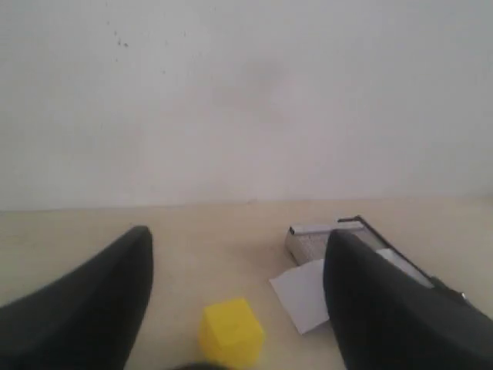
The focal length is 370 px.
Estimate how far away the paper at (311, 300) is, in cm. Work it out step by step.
Actual size ~ 10.2 cm
Opposite edges: (295, 267), (322, 322)
Size in pixels = sqrt((322 - 295)**2 + (322 - 267)**2) = 61 px
Distance from the camera = focal length * actual size / size in pixels = 370 * 10.2 / 61 = 61.9 cm
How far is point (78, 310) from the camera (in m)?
0.07
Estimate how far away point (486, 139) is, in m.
0.98
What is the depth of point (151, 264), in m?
0.12
